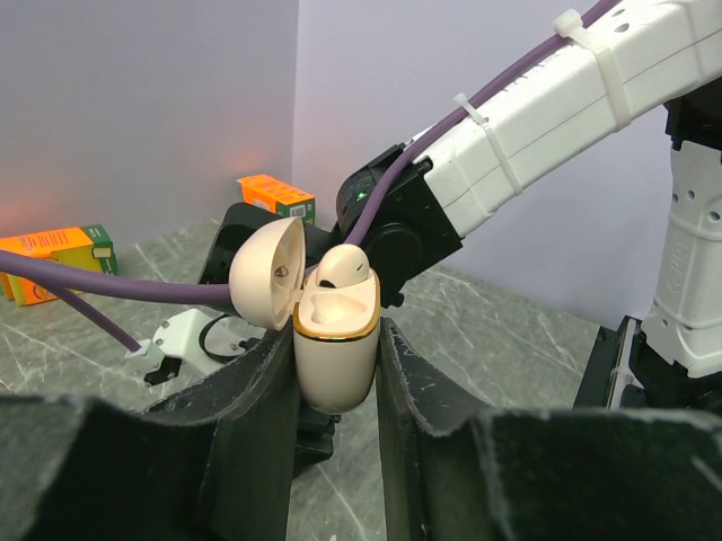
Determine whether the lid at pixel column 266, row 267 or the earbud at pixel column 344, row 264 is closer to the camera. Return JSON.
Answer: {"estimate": "lid"}
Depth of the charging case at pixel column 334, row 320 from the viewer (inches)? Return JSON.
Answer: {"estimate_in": 4.6}
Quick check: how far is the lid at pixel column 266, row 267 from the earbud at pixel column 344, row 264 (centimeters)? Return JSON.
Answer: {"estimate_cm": 2.8}
